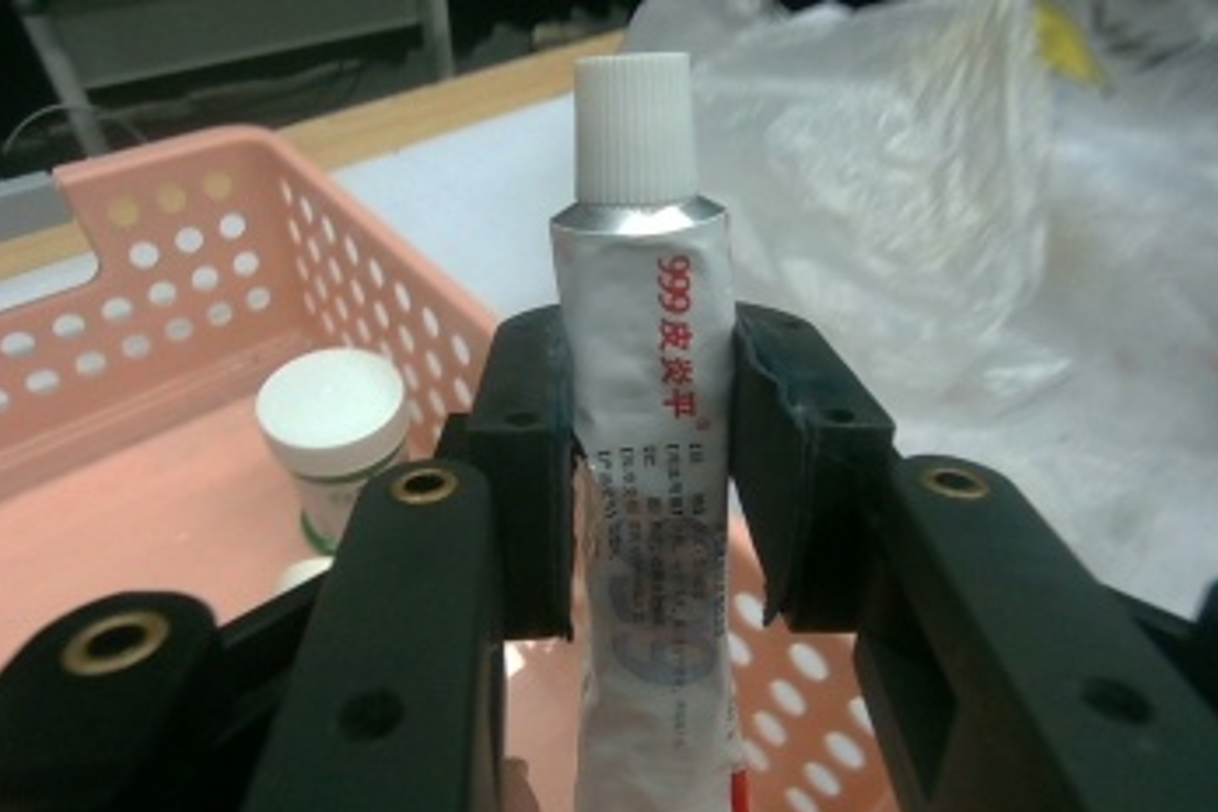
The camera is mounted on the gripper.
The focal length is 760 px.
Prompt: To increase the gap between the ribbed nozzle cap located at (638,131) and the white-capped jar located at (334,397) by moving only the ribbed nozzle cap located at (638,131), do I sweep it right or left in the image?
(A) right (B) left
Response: (A) right

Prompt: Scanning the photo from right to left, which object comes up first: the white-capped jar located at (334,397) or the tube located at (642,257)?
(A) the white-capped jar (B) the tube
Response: (B) the tube

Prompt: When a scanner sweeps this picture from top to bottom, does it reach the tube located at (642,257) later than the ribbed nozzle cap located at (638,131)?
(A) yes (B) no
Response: (A) yes

